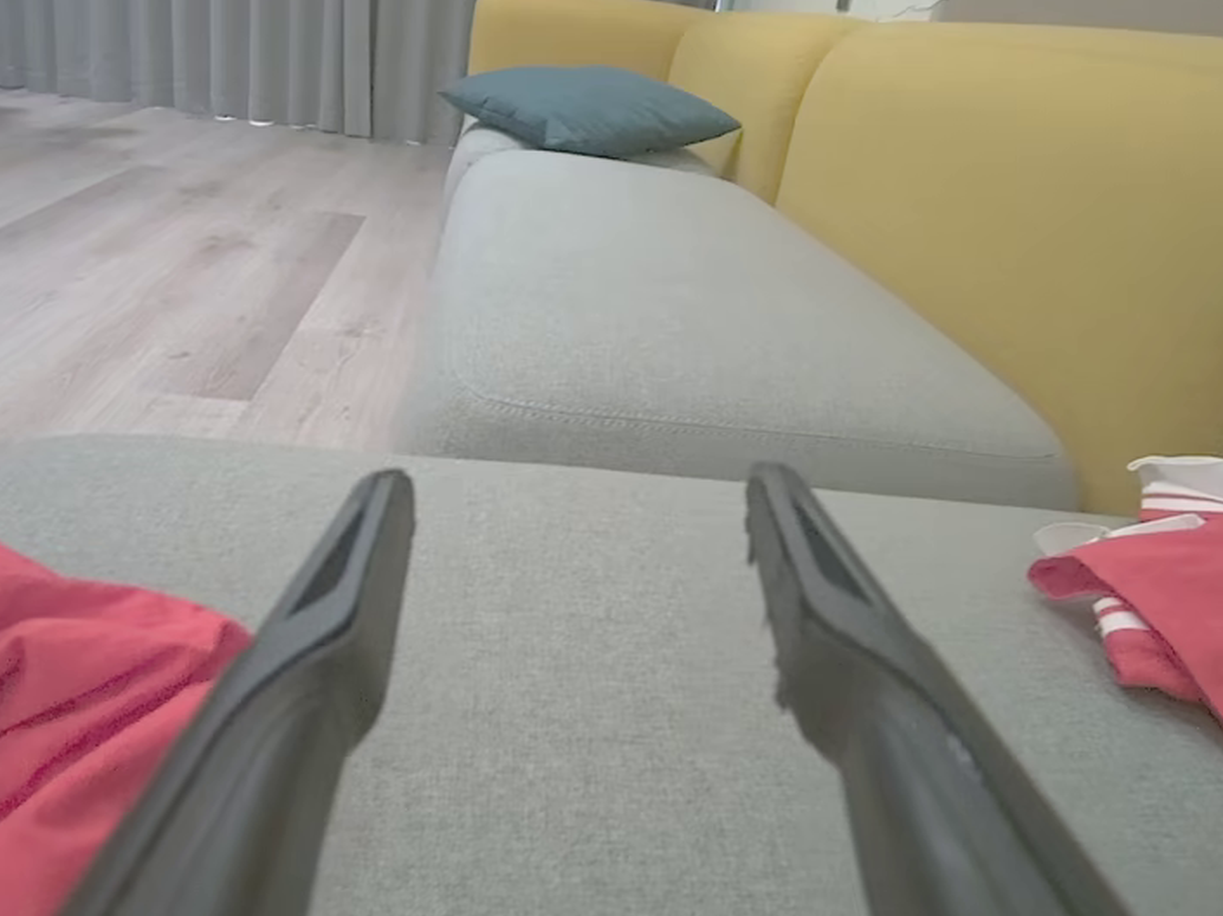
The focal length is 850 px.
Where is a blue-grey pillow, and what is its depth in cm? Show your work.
Pixel: (600, 111)
Edges: (463, 111), (721, 111)
Span in pixels = 721 - 463 = 258 px
Real span ≈ 54.1 cm
Distance from the camera = focal length × real span / span in pixels = 850 × 54.1 / 258 = 178.2 cm
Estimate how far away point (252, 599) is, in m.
0.324
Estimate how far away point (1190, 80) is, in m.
0.714
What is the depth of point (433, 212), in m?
2.518
